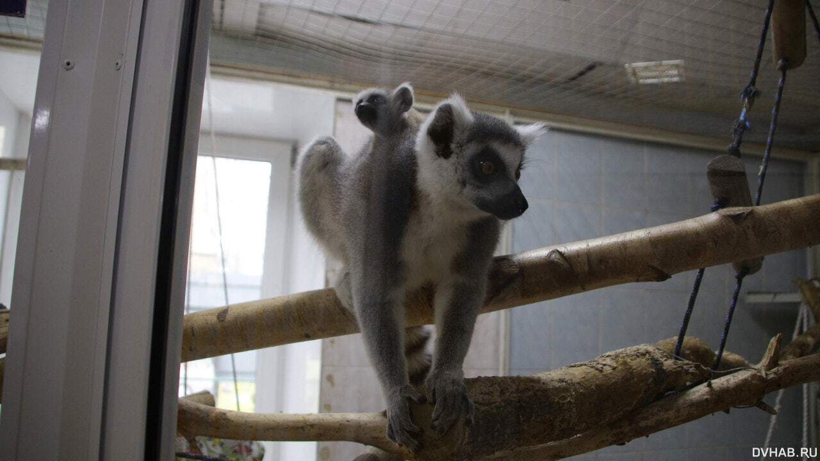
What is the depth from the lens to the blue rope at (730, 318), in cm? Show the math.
Edge pixels: (744, 266), (712, 369)
Physical size across the line of sight ≈ 8.4 cm
Size in the image = sqrt((744 - 712)^2 + (369 - 266)^2) = 108 px
Focal length ≈ 740 px
Depth = focal length * physical size / size in the image = 740 * 8.4 / 108 = 57.6 cm
